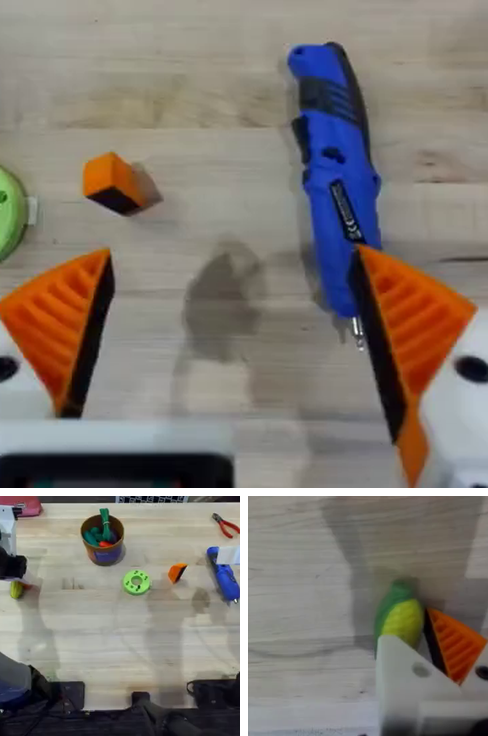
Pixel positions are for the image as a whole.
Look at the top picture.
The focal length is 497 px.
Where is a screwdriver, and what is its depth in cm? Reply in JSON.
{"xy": [334, 170], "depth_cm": 35.1}
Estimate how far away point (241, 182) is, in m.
0.395
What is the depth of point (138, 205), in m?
0.375
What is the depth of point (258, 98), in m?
0.402
